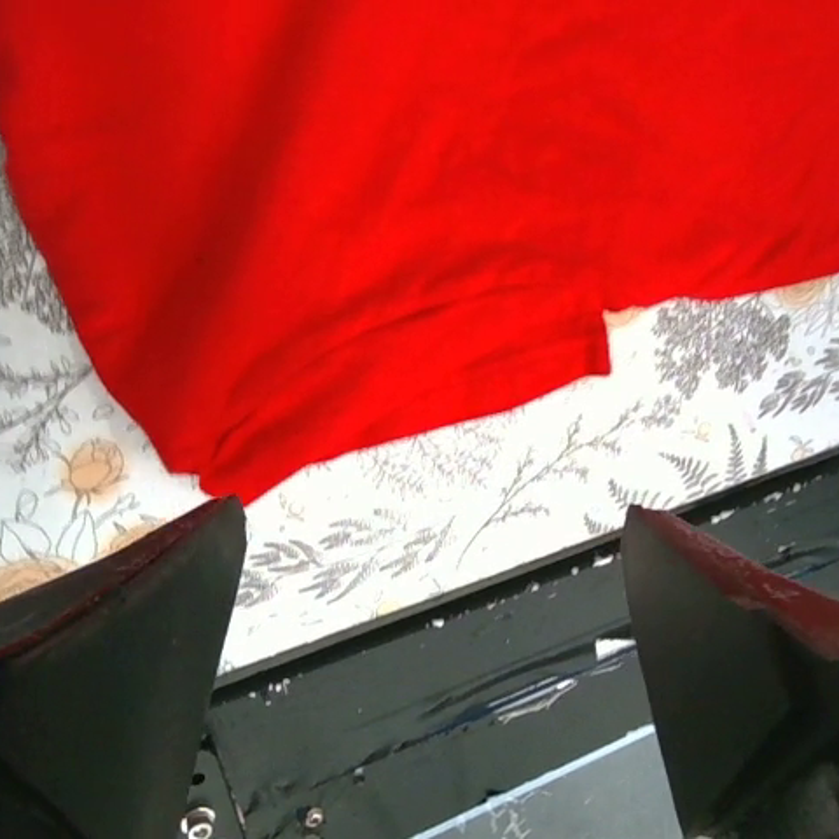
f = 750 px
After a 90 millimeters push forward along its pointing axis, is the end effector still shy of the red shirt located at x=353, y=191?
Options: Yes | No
Yes
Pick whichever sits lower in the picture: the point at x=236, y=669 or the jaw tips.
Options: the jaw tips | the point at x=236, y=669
the point at x=236, y=669
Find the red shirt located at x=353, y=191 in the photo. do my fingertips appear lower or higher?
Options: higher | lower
lower
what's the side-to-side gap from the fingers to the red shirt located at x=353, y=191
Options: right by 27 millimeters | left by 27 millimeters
left by 27 millimeters
